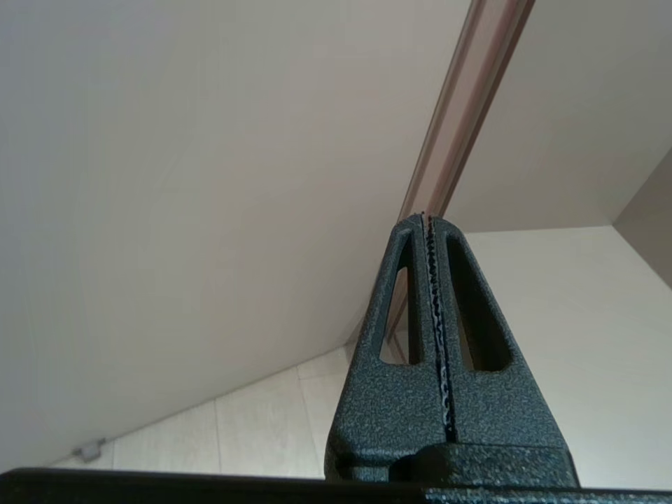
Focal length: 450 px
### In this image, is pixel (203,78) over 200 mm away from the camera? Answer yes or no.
Yes.

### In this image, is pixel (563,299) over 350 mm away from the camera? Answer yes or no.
Yes.

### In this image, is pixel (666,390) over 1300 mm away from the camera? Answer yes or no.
No.

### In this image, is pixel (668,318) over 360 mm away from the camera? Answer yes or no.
Yes.

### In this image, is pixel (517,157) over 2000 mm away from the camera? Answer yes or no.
No.

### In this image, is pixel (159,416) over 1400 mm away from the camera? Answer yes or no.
No.

